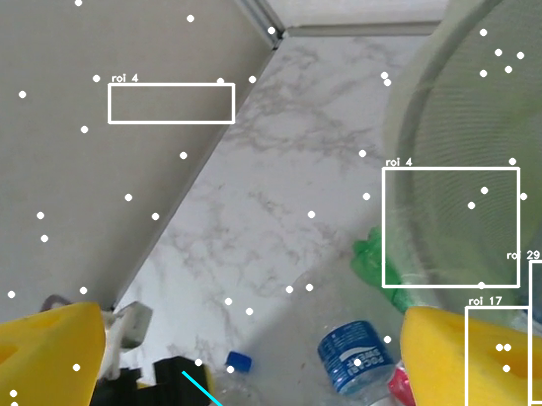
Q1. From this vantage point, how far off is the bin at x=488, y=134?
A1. Approximately 23.4 centimeters.

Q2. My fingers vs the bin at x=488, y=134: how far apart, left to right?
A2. Right 14.2 centimeters.

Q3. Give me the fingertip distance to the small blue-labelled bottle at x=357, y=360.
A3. Approximately 31.5 centimeters.

